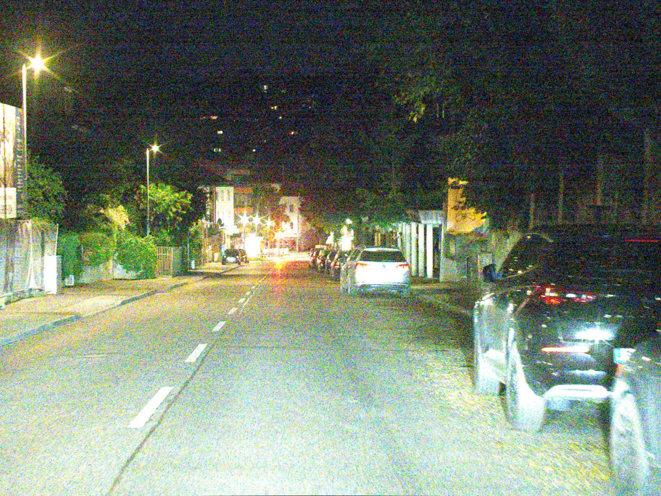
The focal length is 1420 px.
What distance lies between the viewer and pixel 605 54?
18.8 meters

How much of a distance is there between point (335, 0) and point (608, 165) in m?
23.7

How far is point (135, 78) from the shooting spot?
240ft

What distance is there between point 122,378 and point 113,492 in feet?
23.2

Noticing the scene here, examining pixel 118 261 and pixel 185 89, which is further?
pixel 185 89

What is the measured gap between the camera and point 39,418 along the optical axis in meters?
12.0

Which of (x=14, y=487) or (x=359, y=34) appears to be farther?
(x=359, y=34)

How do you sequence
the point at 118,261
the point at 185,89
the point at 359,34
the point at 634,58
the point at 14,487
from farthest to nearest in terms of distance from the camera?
the point at 185,89
the point at 118,261
the point at 359,34
the point at 634,58
the point at 14,487

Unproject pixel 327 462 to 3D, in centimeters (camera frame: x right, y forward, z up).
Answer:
(-2, 944, -142)

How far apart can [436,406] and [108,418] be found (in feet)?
9.69

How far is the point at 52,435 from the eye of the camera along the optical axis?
10.9 meters

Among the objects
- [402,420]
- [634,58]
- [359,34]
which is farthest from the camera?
[359,34]

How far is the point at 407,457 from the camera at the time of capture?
9693 mm

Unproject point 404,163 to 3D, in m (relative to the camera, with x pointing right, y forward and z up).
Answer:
(3.68, 70.50, 4.17)

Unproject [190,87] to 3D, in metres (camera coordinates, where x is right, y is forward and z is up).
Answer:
(-7.19, 72.38, 8.14)

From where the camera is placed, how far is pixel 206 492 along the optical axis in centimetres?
836

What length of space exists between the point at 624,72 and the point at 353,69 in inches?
2123

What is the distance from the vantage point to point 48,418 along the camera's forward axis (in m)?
11.9

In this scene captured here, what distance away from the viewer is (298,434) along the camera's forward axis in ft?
35.7

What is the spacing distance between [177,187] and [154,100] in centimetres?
511

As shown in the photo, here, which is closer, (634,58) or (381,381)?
(381,381)

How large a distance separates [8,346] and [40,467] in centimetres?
1148

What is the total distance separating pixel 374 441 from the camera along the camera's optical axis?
1047 centimetres
